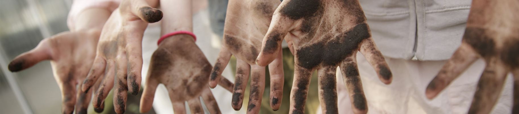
(1) Camera-to-pink elastic bracelet range, in metres? No need to be exact.
Solution: Roughly 0.55 m.
(2) In terms of distance from the camera, by what margin does the surface at [76, 78] exceed the surface at [330, 39], in metres? No need to be exact.
Solution: Roughly 0.18 m.
(3) Order the surface at [87, 37] and the surface at [480, 47] by distance to the camera: which is closest?
Solution: The surface at [480, 47].
(4) Between the surface at [76, 78] and the pink elastic bracelet at [176, 33], how far is it, in metres? No need to be exact.
Solution: Roughly 0.16 m.
